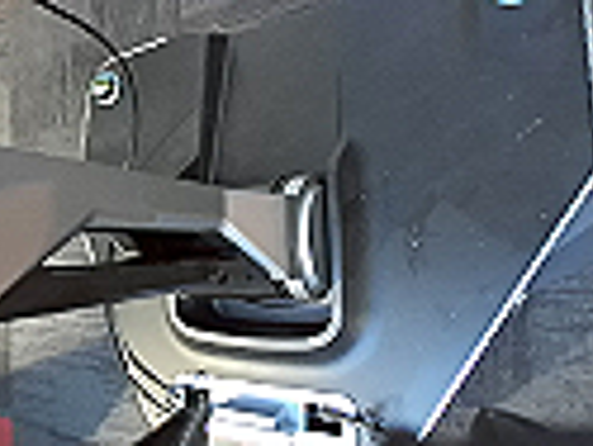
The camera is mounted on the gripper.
Of the spot at pixel (443, 310) and the spot at pixel (362, 83), which has the smaller depth? Answer: The spot at pixel (443, 310).
What's the camera's distance to the spot at pixel (182, 381) (millimeters)? Answer: 495mm.
What depth does the camera see the spot at pixel (272, 230) at (millimeters)? Answer: 344mm.
How far does the spot at pixel (576, 49) lie from the point of view of this shot (millimeters)? Answer: 387mm.
